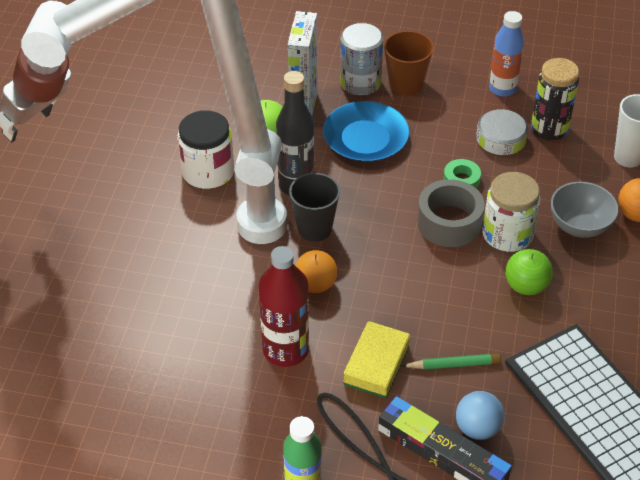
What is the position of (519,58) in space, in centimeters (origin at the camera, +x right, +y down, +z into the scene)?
(34.6, -31.5, 211.6)

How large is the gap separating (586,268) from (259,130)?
55.8 centimetres

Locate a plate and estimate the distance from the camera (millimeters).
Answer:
(366, 130), 2107 millimeters

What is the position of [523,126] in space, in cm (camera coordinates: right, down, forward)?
(34.5, -19.2, 206.8)

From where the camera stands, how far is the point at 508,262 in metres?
1.85

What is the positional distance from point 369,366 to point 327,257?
0.20m

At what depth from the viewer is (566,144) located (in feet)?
6.85

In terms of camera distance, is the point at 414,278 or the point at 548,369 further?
the point at 414,278

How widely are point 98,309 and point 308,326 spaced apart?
335 mm

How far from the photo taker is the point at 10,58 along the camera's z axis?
224.2cm

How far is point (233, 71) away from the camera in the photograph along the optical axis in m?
1.70

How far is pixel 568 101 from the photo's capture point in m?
2.03

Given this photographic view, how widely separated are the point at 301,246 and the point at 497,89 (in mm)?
497

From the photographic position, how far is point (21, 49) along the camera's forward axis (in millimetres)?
1693

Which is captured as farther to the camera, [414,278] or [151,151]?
[151,151]

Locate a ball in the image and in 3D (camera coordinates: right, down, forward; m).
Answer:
(480, 415), at (0.218, 0.238, 1.653)

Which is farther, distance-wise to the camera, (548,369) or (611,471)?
(548,369)

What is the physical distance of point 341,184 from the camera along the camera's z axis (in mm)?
2027

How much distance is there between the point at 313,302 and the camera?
1.86 m
